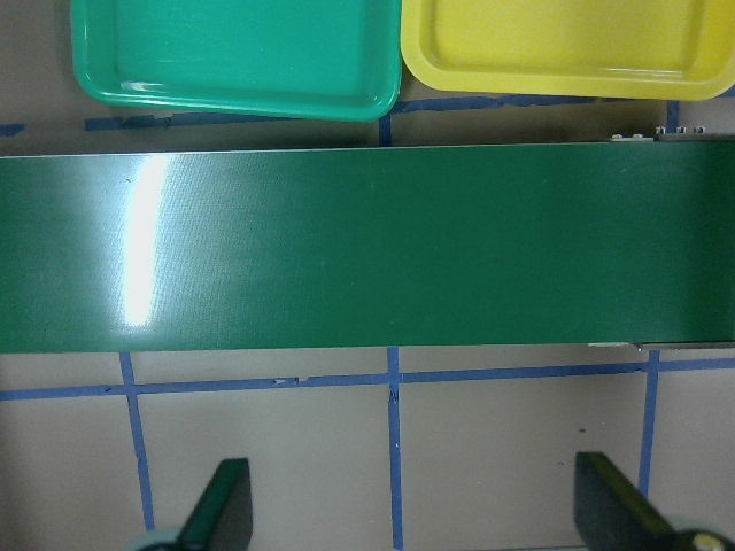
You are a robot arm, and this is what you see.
1. Please compare the spot at [558, 349] and the spot at [23, 285] and say which is nearer to the camera.
1: the spot at [23, 285] 2: the spot at [558, 349]
1
2. what depth is the spot at [83, 106] at
1: 44.2 cm 2: 17.1 cm 3: 27.5 cm 4: 71.1 cm
1
3. What is the distance between the camera and the spot at [340, 330]?
1: 41.0 cm 2: 59.8 cm
1
4. How far is the spot at [204, 268] from where the picture was taken?
1: 40.2 cm 2: 3.9 cm 3: 18.5 cm 4: 8.5 cm
1
5. What's the depth of the spot at [409, 313] in this frame?
1: 20.7 cm 2: 40.7 cm
2
